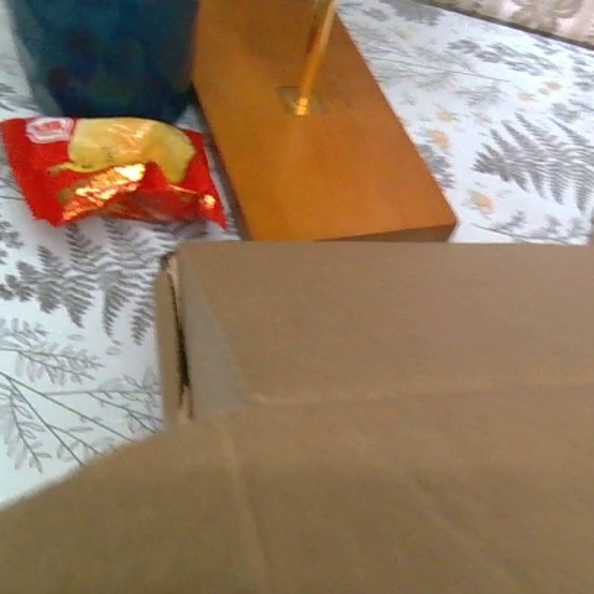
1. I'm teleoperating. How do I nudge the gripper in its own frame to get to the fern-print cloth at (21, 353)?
You'd move 14.0 centimeters left, 3.2 centimeters down and 13.8 centimeters forward.
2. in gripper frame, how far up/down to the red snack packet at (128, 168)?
The gripper should go 3.2 centimeters up.
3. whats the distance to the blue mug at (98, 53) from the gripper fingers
About 26.1 centimeters straight-line.
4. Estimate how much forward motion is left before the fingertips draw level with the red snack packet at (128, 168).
19.4 centimeters forward.
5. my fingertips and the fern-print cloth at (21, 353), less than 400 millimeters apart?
yep
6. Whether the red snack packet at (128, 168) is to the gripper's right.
nope
